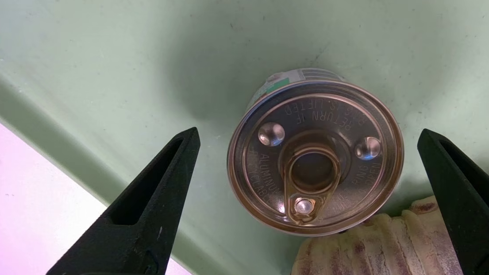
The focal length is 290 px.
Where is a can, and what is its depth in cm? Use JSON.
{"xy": [317, 150], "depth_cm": 10.4}
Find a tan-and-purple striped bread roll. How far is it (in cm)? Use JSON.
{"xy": [385, 263], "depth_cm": 13.8}
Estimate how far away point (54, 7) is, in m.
0.113
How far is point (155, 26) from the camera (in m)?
0.117
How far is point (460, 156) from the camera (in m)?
0.095
